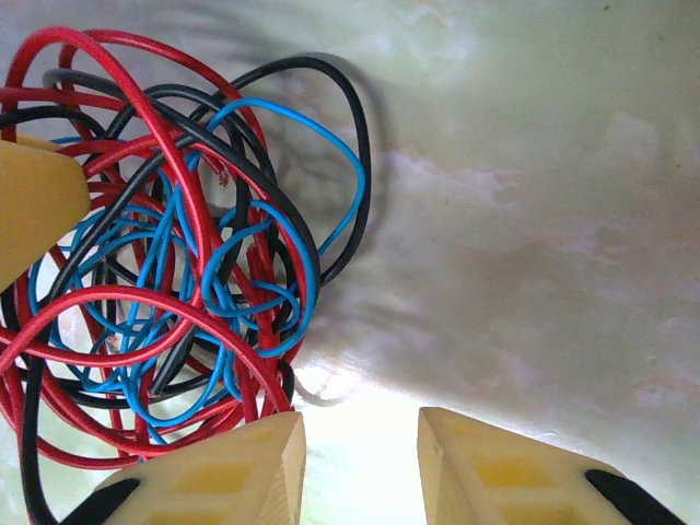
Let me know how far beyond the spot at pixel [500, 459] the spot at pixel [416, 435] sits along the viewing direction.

0.059 metres

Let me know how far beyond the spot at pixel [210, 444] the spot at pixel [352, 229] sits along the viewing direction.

0.058 metres

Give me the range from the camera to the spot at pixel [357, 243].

0.127 metres

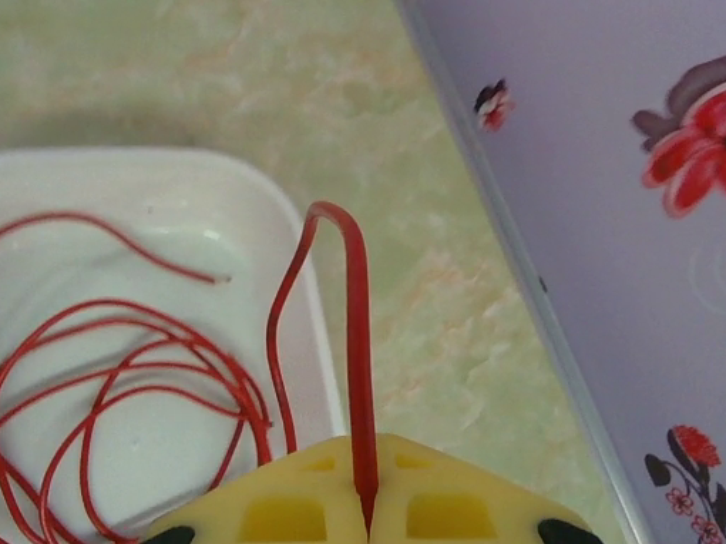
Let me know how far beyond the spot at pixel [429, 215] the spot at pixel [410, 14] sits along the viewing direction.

0.067 metres

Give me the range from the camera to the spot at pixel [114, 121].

0.307 metres

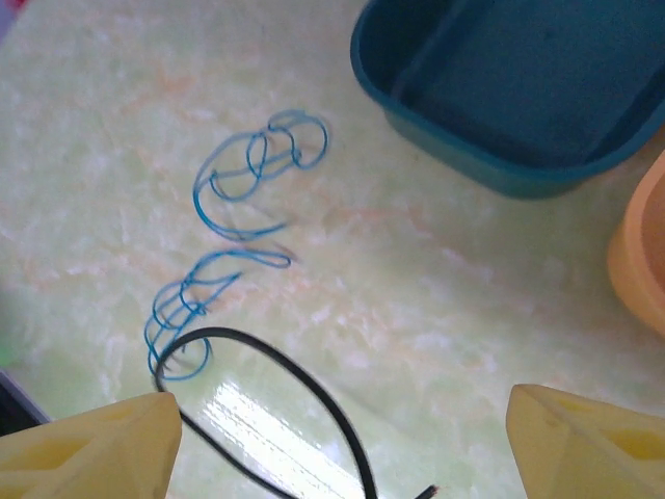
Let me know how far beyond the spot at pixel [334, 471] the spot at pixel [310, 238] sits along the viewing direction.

0.038 metres

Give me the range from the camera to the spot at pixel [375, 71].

0.256 metres

